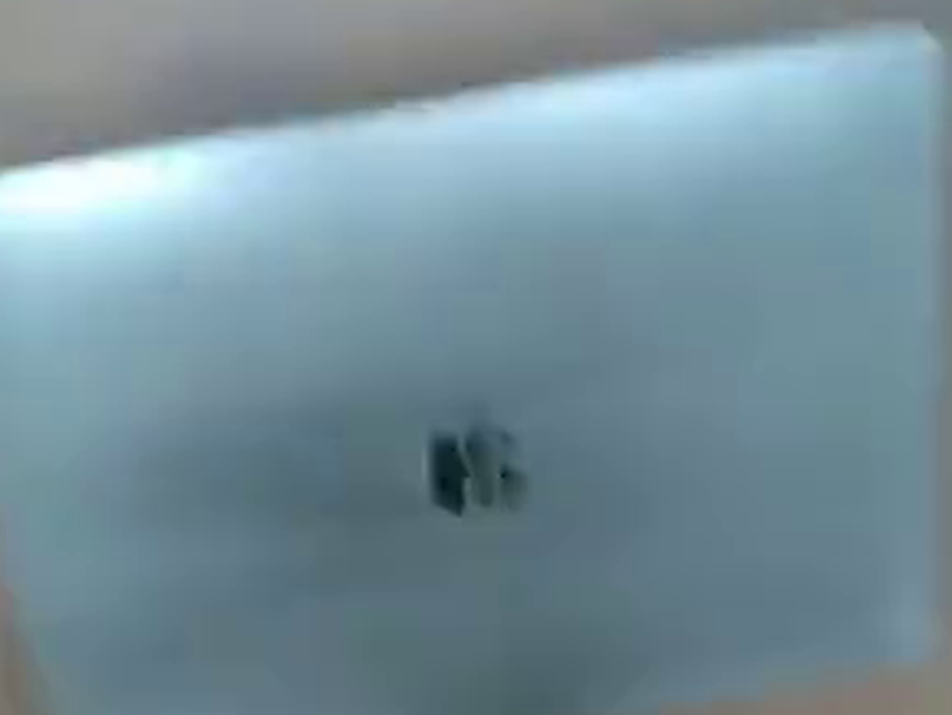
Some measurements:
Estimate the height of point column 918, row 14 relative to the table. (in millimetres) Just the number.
0
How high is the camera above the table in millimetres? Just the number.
392
